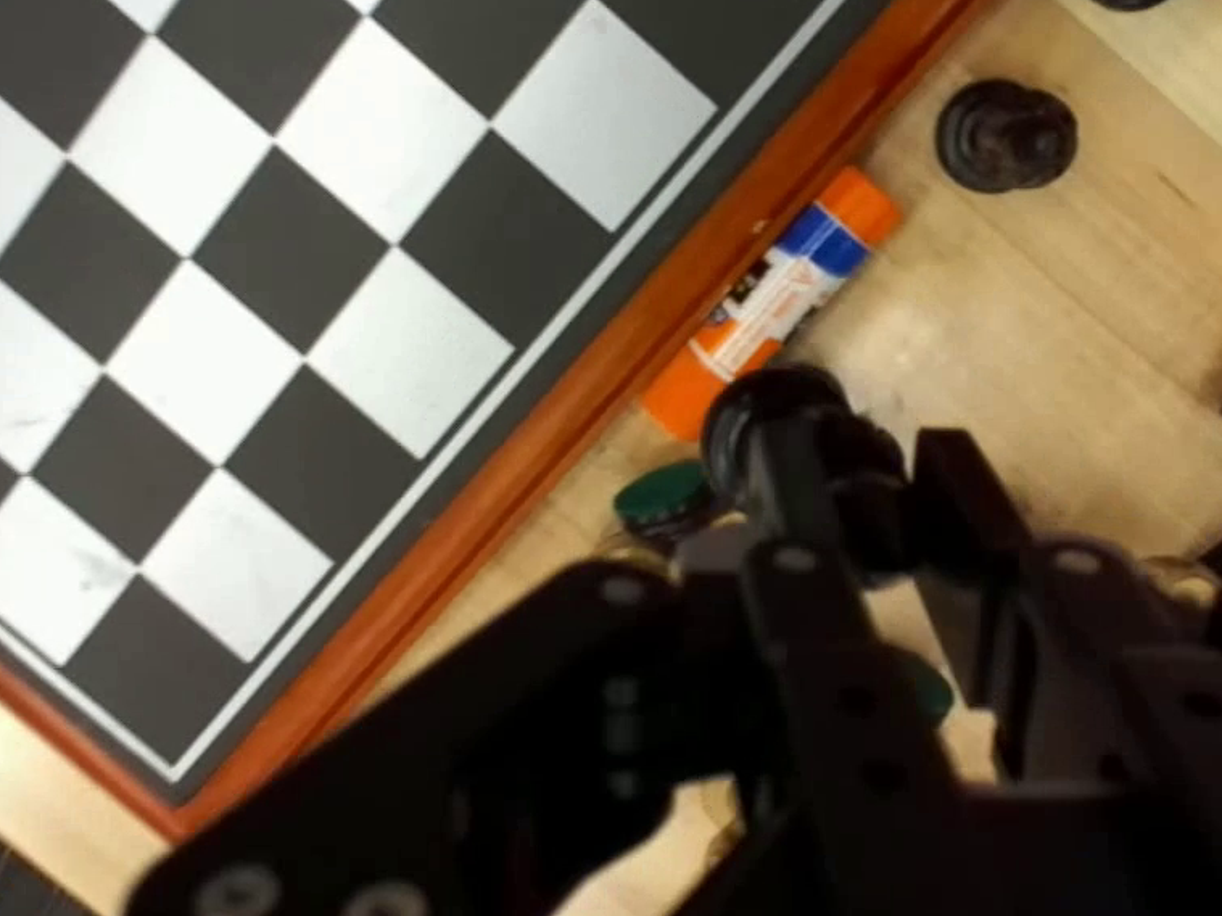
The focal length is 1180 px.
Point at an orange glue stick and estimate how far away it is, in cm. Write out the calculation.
Location: (780, 303)
Opposite edges: (660, 422), (878, 189)
Size in pixels = sqrt((878 - 660)**2 + (422 - 189)**2) = 319 px
True size ~ 7.9 cm
Depth = focal length * true size / size in pixels = 1180 * 7.9 / 319 = 29.2 cm
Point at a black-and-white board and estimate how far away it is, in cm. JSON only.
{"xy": [177, 190], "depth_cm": 30.4}
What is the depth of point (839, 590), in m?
0.122
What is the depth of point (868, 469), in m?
0.171
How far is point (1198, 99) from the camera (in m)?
0.291
